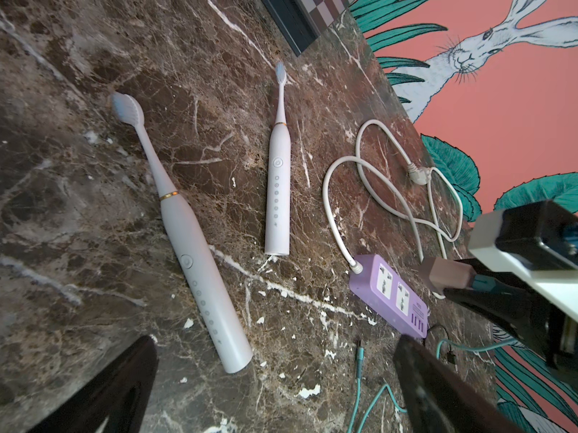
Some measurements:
Input: Along the approach direction, how far is the charger block @ (379, 286) past the fingertips in metres?
Output: around 0.171 m
Input: Is the charger block @ (379, 286) found on the right side of the jaws from the camera's view? (Y/N)
Output: Y
